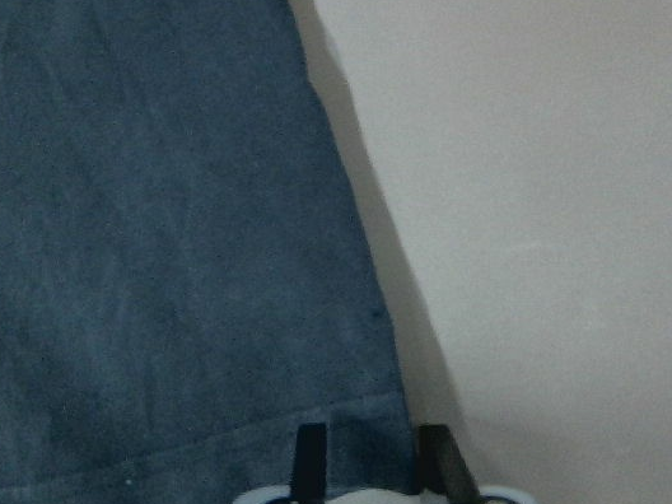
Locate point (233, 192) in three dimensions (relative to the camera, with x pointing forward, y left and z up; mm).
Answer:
(190, 33, 19)

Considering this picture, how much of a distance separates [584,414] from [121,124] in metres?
0.172

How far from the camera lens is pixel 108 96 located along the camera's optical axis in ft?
0.678

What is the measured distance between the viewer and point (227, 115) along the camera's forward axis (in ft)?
0.633

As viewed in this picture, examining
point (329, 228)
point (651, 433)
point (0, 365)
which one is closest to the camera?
point (651, 433)

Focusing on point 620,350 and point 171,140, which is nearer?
point 620,350

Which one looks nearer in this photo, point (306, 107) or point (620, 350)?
point (620, 350)

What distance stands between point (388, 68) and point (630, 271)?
90 mm

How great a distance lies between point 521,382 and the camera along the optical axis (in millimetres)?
160

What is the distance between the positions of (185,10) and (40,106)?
65 mm

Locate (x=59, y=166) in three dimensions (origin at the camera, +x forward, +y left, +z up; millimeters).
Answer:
(209, 99, 31)

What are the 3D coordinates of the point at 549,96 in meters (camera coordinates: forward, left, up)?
(0.164, -0.059, 0.044)

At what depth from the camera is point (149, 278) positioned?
19.3 cm

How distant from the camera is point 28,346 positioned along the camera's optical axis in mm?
203

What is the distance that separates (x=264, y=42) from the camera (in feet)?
0.630

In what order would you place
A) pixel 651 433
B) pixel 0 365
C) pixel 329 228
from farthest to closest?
pixel 0 365 > pixel 329 228 > pixel 651 433

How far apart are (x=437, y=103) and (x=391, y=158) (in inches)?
0.82

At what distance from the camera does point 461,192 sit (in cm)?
17.0

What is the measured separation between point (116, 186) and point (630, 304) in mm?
164

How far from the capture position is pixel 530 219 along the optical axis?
16.3cm

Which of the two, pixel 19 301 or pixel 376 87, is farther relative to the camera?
pixel 19 301

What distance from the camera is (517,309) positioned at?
6.38 inches

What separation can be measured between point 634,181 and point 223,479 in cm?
14.5
